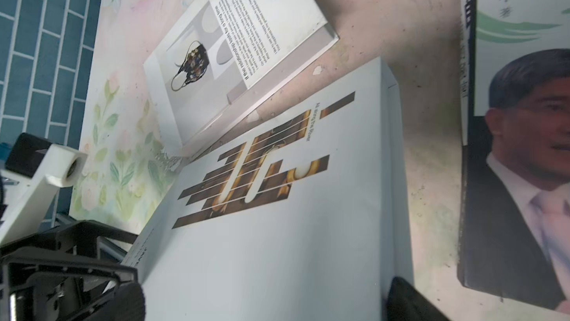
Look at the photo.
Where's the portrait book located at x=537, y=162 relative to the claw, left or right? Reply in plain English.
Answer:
My answer: right.
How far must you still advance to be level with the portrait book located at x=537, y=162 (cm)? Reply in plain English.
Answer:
Close to 9.0 centimeters.
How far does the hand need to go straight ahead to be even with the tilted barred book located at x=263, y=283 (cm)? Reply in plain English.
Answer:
About 2.3 centimeters.
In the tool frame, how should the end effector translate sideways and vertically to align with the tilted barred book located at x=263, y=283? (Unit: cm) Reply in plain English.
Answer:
Shift 0.3 centimeters right and 2.4 centimeters down.
